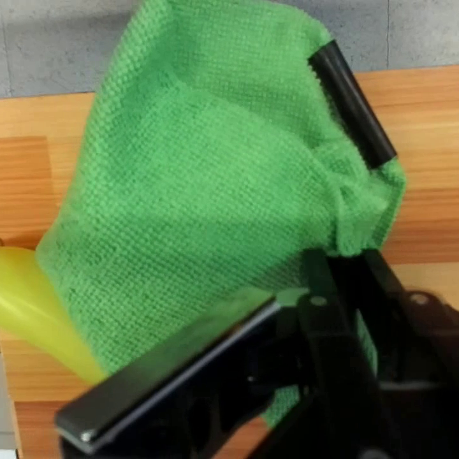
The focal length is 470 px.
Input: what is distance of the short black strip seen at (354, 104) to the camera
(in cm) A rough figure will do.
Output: I'd estimate 17 centimeters.
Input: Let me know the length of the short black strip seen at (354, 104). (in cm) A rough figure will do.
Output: Around 5 centimeters, longest side.
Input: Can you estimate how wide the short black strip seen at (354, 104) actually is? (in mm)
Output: Just about 12 millimeters.
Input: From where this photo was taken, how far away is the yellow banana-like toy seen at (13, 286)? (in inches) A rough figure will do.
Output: 7 inches from the camera.
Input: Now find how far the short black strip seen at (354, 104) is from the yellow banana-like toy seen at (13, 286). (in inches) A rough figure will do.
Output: My estimate is 6 inches.
